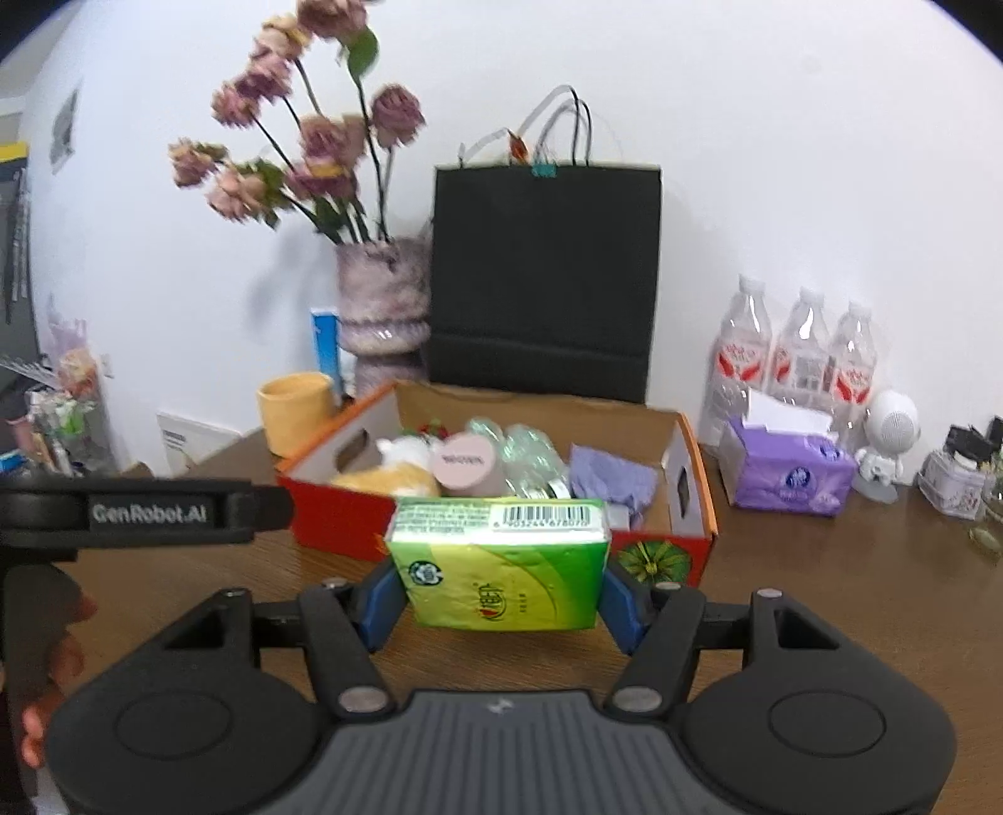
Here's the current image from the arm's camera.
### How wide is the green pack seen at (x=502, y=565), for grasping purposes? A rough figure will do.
For the green pack seen at (x=502, y=565), the width is 2 inches.

